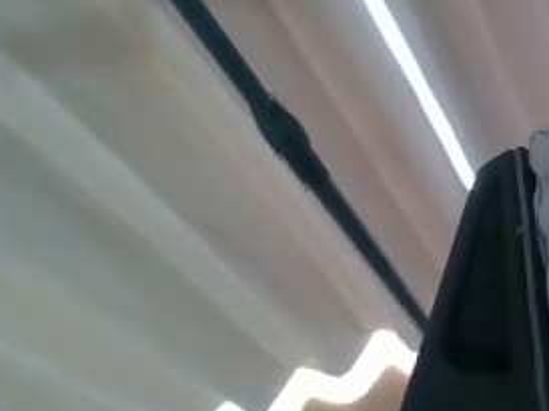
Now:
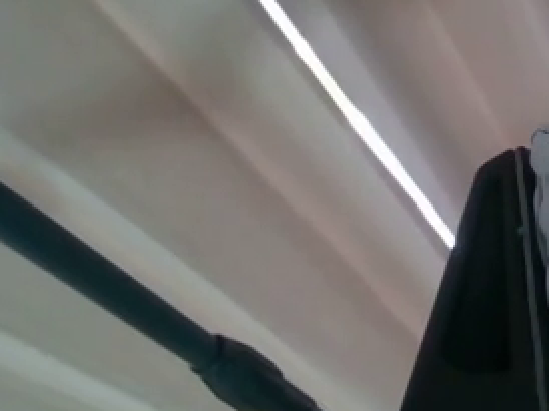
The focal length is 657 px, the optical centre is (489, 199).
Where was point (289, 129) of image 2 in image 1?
[325, 9]
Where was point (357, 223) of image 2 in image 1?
[369, 100]
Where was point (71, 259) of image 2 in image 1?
[199, 13]
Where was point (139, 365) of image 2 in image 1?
[186, 195]
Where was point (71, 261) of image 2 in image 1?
[198, 14]
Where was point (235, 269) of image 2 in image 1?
hidden
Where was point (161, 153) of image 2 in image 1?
[228, 13]
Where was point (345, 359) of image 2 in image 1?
hidden
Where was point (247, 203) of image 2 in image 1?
[286, 67]
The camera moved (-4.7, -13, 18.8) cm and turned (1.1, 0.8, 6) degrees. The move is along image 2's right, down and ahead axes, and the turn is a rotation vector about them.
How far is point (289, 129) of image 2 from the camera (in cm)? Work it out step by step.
Same point in image 1: (325, 9)
Lens distortion: small
With the camera's turn undone = (325, 9) rotated by (-1.1, -0.8, -6) degrees = (298, 40)
Shift in y = 40 - 129 = -89 px
Pixels from centre = 40 - 199 = -159 px
Depth = (focal length * move down - pixels from centre * move ahead) / shift = (657 * (-13) - (-159) * 18.8) / (-89) = (-8541 - (-2989.2)) / (-89) = -5551.8 / (-89) = 62.4 cm
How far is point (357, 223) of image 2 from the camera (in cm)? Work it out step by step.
Same point in image 1: (369, 100)
Lens distortion: small
With the camera's turn undone = (369, 100) rotated by (-1.1, -0.8, -6) degrees = (351, 126)
Shift in y = 126 - 223 = -97 px
Pixels from centre = 126 - 199 = -73 px
Depth = (focal length * move down - pixels from centre * move ahead) / shift = (657 * (-13) - (-73) * 18.8) / (-97) = (-8541 - (-1372.4)) / (-97) = -7168.6 / (-97) = 73.9 cm
